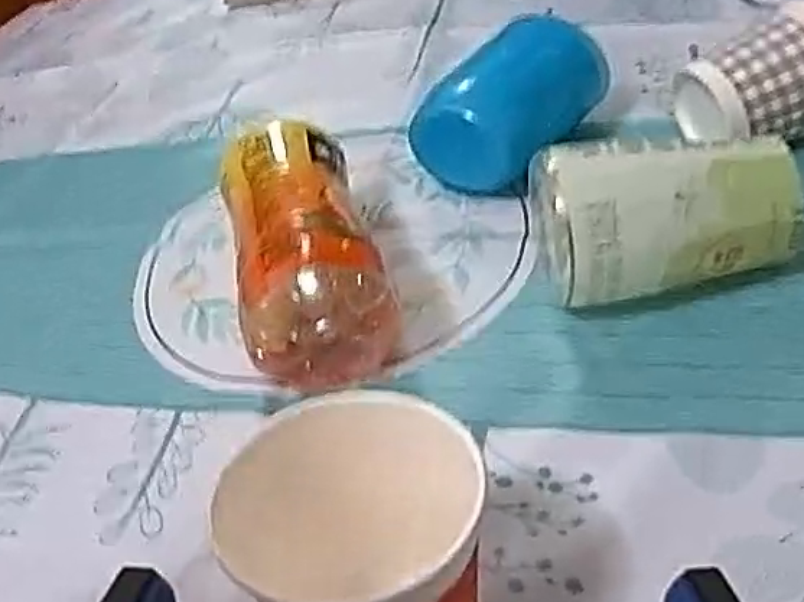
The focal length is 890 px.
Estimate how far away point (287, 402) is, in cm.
35.9
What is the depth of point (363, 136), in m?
0.510
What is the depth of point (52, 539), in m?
0.321
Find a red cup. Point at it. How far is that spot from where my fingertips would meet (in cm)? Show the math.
Where the fingertips would meet: pixel (426, 593), depth ≈ 12.9 cm
Red cup: pixel (367, 576), depth ≈ 20.1 cm
Ahead = object depth - fingertip depth = 20.1 - 12.9 = 7.2 cm
Right of the fingertips ≈ -1.3 cm
Down from the fingertips ≈ 1.6 cm
Straight-line distance = √(ahead² + right² + down²) = √(7.2² + (-1.3)² + 1.6²) = 7.5 cm
